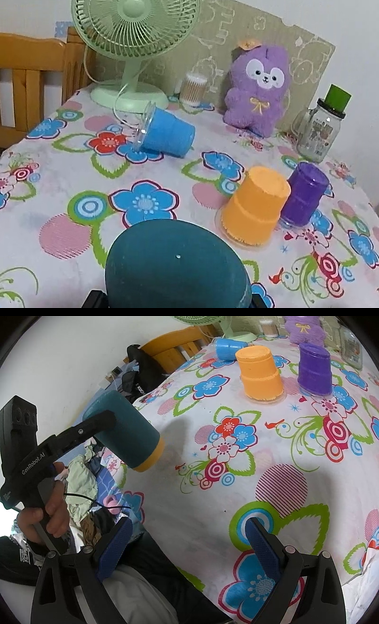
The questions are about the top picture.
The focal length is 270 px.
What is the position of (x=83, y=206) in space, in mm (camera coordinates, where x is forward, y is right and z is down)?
(293, -122, 56)

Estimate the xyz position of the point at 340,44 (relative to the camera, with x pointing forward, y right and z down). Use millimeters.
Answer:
(599, 388, -311)

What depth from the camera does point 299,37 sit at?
60.6 centimetres

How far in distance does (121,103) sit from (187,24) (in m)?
0.21

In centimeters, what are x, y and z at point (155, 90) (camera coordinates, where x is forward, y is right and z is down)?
(63.5, -7.8, -15.3)

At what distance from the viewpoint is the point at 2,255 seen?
206 mm

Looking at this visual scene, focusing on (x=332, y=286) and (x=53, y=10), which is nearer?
(x=332, y=286)

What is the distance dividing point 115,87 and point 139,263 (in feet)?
1.83

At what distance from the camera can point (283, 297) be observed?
0.26m

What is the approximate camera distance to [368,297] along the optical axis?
11.24 inches

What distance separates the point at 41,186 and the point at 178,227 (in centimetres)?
25.7

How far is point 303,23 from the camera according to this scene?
58.7 cm

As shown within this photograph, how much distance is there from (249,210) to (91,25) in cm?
40.1

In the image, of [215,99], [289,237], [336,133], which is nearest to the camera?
[289,237]

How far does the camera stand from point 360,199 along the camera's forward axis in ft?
1.77

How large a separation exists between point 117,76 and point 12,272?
0.57 m

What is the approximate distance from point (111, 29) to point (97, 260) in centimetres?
37.3

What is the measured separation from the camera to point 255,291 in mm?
254

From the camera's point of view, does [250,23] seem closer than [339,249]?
No

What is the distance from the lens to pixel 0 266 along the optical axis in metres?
0.20

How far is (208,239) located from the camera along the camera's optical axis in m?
0.11

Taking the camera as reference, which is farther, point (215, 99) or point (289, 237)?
point (215, 99)

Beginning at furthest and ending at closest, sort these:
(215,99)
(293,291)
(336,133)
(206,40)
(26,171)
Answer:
1. (215,99)
2. (206,40)
3. (336,133)
4. (26,171)
5. (293,291)
